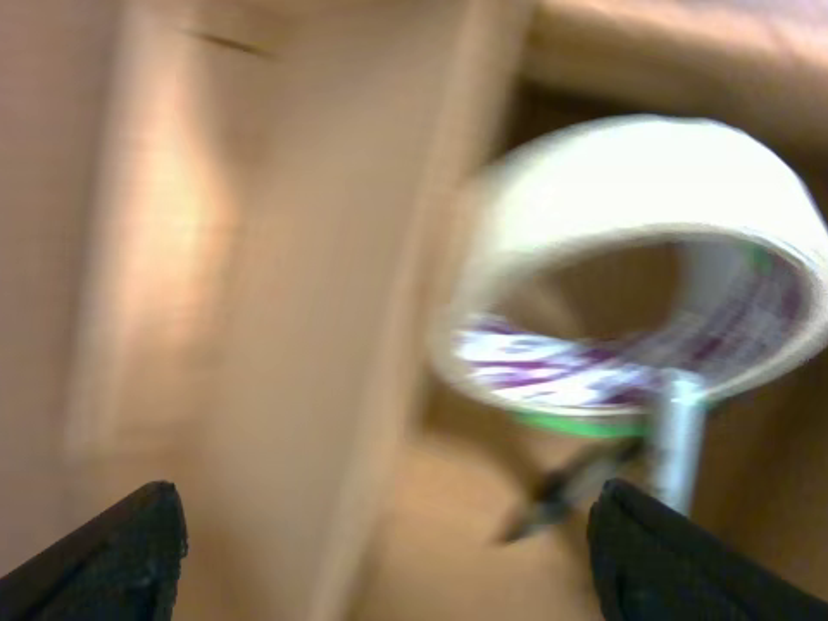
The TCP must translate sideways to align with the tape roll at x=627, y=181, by 45 mm right.
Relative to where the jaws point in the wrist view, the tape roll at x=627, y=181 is 47 mm up.
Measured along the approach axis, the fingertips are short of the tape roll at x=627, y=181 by 36 mm.
